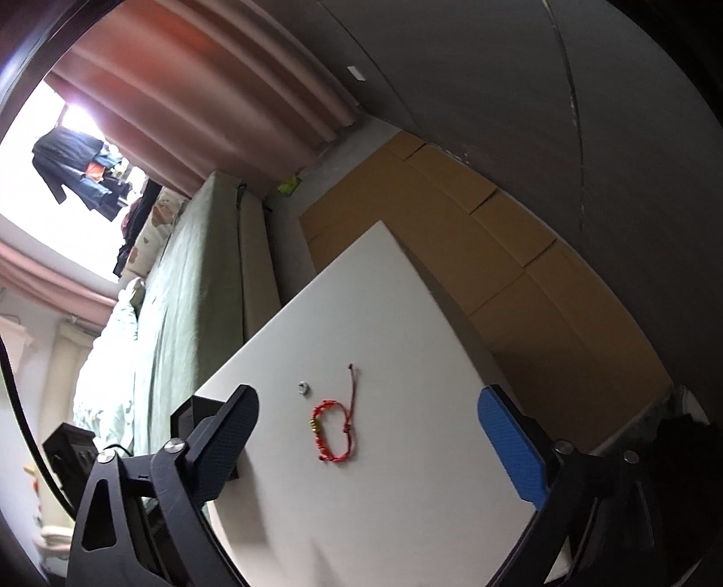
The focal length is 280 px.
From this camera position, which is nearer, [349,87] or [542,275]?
[542,275]

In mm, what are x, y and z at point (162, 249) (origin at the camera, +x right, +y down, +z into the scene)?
(-1236, -368, 1335)

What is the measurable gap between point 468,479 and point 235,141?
5.226 feet

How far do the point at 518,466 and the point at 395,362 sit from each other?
0.502ft

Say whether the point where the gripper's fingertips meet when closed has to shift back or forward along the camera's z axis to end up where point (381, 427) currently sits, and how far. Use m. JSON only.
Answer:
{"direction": "forward", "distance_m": 0.078}

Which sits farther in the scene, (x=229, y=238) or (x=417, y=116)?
(x=229, y=238)

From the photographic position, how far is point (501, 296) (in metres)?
0.610

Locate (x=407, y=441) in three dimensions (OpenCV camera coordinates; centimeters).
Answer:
(3.1, 9.8, 19.0)

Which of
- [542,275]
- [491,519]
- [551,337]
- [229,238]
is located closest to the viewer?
[491,519]

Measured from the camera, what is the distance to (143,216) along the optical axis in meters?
1.314

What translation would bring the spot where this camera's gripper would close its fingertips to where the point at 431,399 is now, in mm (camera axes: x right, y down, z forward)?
(46, 28, 62)

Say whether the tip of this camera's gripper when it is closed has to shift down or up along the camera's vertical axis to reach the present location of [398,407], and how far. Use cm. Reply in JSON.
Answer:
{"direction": "down", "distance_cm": 3.8}

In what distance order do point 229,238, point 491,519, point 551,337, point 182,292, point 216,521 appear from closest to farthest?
point 491,519
point 216,521
point 551,337
point 182,292
point 229,238

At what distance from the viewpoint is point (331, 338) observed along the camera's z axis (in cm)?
27.3

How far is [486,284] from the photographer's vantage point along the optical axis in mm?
642

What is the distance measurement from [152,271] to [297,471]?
1775 mm

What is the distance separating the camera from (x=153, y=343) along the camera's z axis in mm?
764

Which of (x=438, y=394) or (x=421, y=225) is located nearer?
(x=438, y=394)

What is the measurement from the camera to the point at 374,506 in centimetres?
18.3

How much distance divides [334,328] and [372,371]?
66 millimetres

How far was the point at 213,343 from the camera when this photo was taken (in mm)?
570

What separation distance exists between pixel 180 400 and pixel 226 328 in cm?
22.7

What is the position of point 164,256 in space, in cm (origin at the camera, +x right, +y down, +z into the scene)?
(-112.8, -30.3, 123.7)

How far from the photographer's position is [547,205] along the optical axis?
514mm

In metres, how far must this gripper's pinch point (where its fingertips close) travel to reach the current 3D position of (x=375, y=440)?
0.103

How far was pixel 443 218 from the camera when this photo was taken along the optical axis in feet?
2.601

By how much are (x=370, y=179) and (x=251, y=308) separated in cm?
71.7
